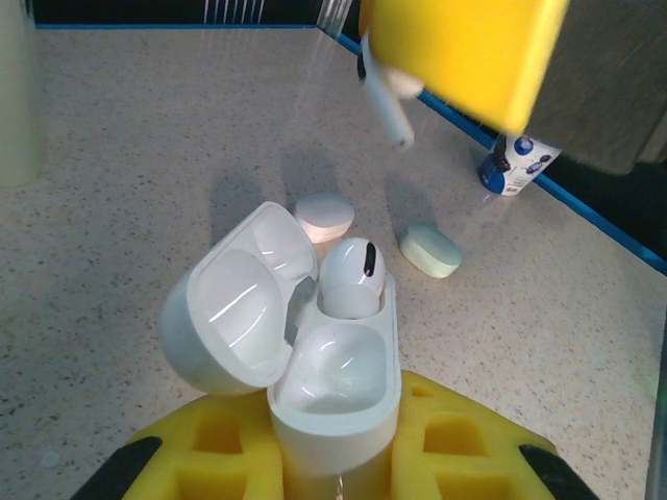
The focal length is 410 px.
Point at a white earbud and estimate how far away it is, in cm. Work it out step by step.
Pixel: (386, 83)
Edge pixels: (369, 99), (411, 77)
Span in the image = √((411 - 369)² + (99 - 77)²) = 47 px
Real span ≈ 1.1 cm
Depth = focal length · real span / span in the image = 410 · 1.1 / 47 = 9.6 cm
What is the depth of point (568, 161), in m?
0.641
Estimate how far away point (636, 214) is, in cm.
61.0
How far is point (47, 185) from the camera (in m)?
0.300
